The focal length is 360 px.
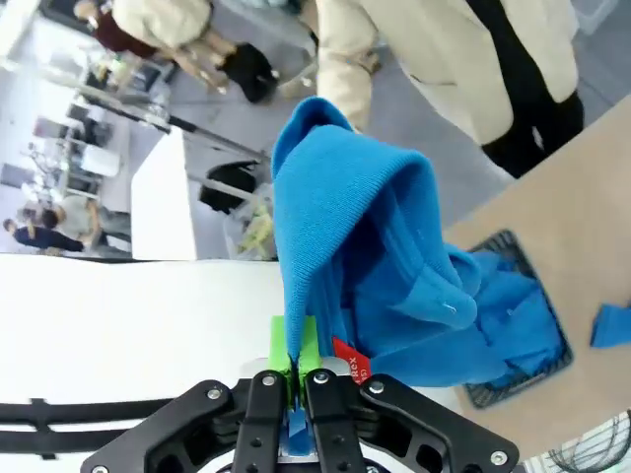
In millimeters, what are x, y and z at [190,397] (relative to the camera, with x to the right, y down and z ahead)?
(-37, 48, 96)

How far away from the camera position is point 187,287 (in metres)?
1.196

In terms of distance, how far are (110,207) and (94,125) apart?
1612mm

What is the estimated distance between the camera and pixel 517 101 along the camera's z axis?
687 millimetres

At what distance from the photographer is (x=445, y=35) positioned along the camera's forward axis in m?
0.556

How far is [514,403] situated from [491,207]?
0.450m

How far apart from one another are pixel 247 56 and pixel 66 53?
163.68 inches

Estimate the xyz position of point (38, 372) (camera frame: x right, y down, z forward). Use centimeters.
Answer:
(-68.2, 33.1, 64.8)

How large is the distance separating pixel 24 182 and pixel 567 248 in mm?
6178

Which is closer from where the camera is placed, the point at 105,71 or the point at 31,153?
the point at 105,71

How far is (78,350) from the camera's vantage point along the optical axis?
0.769 meters

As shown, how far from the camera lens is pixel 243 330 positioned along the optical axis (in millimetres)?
1160

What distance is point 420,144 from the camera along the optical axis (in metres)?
1.839

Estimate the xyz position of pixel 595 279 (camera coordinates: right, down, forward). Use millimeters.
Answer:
(584, 85, 582)

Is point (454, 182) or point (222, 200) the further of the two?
point (222, 200)

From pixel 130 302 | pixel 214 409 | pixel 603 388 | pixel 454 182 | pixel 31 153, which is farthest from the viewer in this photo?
pixel 31 153

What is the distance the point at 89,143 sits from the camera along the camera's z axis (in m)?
4.972

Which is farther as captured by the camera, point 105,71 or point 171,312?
point 105,71

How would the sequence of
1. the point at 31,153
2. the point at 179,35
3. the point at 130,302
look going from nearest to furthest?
the point at 130,302 < the point at 179,35 < the point at 31,153

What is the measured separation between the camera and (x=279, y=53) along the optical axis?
8.941 feet

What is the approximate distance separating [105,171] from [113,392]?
5.058 meters

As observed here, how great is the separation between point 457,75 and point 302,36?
6.456ft

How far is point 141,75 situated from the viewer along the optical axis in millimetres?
4290
